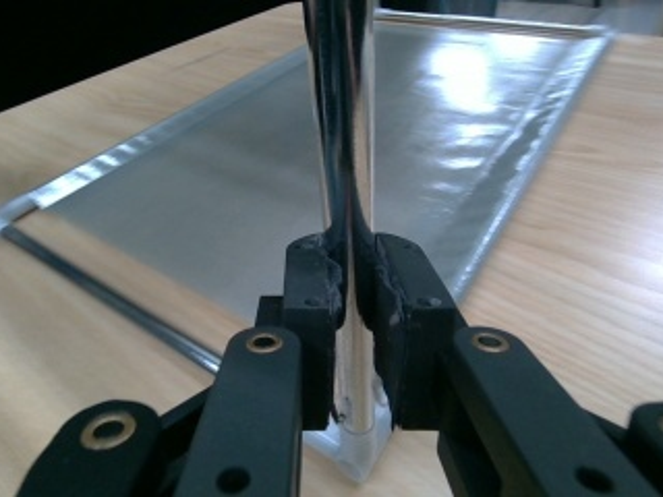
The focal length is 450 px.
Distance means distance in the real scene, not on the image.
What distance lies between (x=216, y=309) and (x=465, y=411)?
6.34 inches

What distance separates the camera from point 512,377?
0.201ft

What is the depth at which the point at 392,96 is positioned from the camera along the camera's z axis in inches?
14.86

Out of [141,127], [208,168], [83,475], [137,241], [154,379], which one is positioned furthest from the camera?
[141,127]

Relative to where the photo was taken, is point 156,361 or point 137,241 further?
point 137,241

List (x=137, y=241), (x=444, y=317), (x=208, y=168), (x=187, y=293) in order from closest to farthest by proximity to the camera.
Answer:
(x=444, y=317) < (x=187, y=293) < (x=137, y=241) < (x=208, y=168)

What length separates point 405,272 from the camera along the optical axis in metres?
0.08

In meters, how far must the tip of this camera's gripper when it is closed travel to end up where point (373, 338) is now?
0.02

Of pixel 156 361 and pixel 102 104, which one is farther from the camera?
pixel 102 104

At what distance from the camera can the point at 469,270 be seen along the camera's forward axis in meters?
0.22

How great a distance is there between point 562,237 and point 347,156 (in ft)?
0.63

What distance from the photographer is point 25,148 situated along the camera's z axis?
356 mm

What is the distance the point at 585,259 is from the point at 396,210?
0.10 meters

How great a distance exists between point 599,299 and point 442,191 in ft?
0.34

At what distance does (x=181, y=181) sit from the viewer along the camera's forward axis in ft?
0.99

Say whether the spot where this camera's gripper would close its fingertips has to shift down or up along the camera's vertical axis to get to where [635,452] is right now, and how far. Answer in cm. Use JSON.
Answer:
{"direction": "down", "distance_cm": 1.9}

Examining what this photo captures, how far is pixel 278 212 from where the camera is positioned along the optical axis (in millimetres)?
265

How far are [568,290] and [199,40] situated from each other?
516mm

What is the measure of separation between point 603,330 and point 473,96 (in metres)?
0.24

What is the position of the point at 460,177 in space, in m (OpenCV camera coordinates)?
(0.079, -0.044, 0.279)

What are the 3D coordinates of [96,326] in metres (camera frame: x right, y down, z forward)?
(-0.111, 0.037, 0.207)

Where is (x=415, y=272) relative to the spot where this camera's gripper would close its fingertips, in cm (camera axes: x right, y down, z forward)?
(1.0, -0.2, -3.2)

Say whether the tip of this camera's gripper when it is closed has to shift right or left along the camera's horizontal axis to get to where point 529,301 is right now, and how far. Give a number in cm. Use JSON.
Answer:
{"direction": "right", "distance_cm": 8.3}

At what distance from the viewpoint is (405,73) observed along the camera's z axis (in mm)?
415

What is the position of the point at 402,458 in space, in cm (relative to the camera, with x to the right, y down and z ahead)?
(2.4, 7.1, 15.3)

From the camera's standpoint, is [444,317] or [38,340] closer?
[444,317]

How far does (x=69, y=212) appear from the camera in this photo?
281 mm
